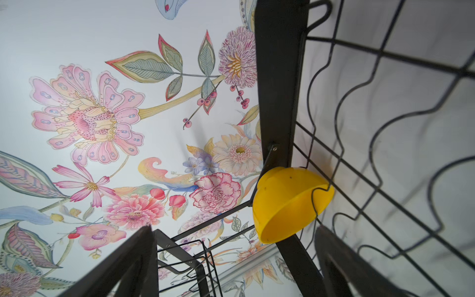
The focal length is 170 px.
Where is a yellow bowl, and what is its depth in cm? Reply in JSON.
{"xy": [271, 206], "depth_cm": 18.3}
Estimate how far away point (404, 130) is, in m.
0.104
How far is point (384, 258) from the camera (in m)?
0.156
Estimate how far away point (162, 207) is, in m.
0.398
